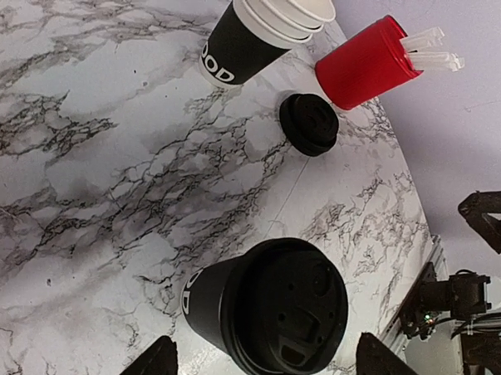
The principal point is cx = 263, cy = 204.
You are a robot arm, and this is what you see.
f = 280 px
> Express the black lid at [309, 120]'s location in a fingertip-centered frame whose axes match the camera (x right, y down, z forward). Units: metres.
(0.058, -0.160, 0.250)
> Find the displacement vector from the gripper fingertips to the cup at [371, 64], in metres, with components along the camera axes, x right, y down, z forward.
(0.159, -0.261, 0.265)
